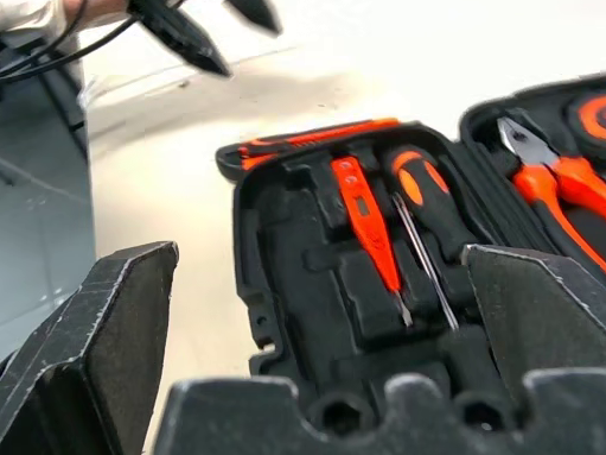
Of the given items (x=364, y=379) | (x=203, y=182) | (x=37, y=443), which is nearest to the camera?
(x=37, y=443)

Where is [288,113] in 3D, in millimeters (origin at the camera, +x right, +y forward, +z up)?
(-11, 381, 91)

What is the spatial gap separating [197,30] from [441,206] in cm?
22.4

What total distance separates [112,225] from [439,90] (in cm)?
26.3

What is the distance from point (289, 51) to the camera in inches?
17.72

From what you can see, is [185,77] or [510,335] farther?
[185,77]

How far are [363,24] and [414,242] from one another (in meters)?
0.293

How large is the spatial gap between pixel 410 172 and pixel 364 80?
146 millimetres

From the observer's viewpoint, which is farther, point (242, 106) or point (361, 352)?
point (242, 106)

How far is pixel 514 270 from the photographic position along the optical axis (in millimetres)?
83

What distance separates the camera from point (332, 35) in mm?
459

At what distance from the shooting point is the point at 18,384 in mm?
54

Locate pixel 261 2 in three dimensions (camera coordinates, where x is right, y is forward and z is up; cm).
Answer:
(-3.2, 36.6, 17.2)

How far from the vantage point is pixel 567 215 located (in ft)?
0.821

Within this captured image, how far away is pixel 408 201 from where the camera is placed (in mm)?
272

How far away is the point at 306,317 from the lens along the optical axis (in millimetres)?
242

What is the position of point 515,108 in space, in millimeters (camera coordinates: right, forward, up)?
(136, 308, 76)

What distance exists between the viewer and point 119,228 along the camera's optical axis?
320 mm

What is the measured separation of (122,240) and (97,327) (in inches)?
10.55

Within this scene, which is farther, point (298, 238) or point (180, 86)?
point (180, 86)

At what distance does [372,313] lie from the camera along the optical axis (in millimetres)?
225

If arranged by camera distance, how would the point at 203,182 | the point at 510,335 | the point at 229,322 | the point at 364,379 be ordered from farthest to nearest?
the point at 203,182, the point at 229,322, the point at 364,379, the point at 510,335

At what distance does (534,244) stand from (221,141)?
0.235m
